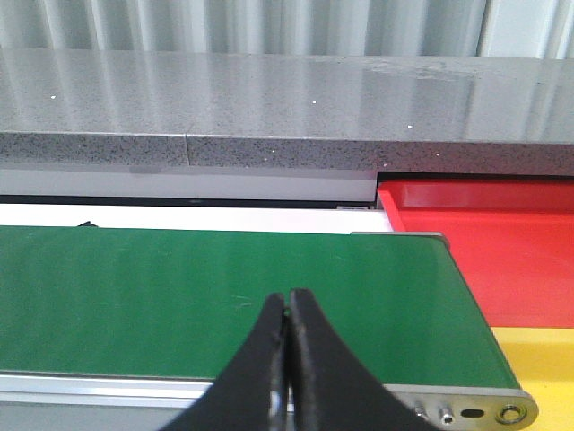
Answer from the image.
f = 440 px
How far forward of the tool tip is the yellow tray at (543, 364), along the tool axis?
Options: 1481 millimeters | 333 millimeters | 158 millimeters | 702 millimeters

158 millimeters

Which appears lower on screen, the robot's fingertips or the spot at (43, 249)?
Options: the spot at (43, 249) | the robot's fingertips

the robot's fingertips

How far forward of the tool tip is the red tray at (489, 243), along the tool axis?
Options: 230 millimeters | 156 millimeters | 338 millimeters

338 millimeters

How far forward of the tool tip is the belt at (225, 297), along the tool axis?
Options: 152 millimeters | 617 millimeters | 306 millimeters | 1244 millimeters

152 millimeters

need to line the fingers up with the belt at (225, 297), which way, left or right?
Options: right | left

left

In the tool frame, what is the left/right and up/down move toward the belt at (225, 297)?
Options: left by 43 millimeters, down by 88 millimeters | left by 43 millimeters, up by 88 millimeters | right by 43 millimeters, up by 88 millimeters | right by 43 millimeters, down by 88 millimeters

left by 43 millimeters, down by 88 millimeters

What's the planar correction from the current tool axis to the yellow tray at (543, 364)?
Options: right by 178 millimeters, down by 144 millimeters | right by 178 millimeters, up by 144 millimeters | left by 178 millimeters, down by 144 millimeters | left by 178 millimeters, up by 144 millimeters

right by 178 millimeters, down by 144 millimeters

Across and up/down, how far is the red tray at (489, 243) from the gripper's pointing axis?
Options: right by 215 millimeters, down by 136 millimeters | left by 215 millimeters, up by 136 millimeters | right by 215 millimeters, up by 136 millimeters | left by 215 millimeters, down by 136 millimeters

right by 215 millimeters, down by 136 millimeters

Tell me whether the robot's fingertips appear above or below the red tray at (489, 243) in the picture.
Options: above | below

below

